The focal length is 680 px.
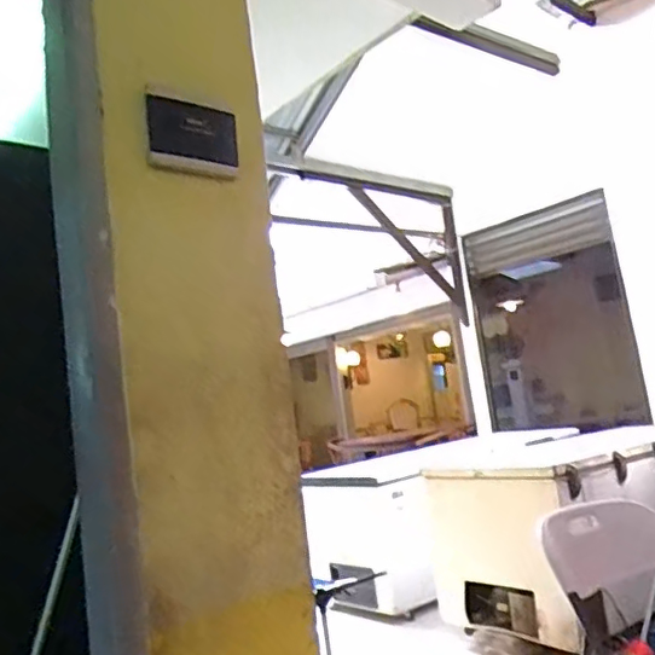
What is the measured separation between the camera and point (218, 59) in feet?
5.22

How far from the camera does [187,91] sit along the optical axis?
155.1 centimetres

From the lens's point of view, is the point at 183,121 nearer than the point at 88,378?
No

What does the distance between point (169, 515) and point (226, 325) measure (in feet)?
1.40

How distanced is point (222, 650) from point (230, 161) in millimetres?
1063

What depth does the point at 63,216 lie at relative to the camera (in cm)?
134.0

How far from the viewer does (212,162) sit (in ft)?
5.24

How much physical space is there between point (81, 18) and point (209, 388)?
774 mm

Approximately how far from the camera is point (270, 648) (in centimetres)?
142.1

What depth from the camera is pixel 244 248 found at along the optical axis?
156.3 cm

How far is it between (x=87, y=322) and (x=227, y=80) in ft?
2.16

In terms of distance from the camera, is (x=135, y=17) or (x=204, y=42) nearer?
(x=135, y=17)

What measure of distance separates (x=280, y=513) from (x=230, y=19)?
3.717 feet

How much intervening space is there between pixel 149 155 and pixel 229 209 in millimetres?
208

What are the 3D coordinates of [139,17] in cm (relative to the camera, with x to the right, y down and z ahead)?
(-38.8, -63.9, 141.1)

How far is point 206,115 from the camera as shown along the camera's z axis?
1.58m

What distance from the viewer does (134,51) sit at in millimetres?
1426

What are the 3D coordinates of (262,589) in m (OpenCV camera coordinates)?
(-0.139, 0.561, 1.467)

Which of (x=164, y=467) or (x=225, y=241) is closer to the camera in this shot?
(x=164, y=467)

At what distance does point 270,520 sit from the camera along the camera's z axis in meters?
1.51

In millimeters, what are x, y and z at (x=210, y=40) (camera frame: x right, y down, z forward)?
(-266, -655, 1562)
